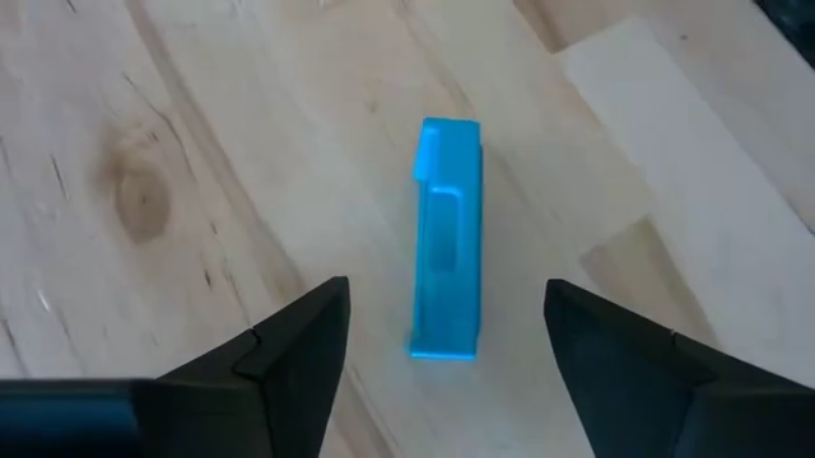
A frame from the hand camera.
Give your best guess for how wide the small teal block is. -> 16 millimeters.
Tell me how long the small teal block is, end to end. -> 61 millimeters.
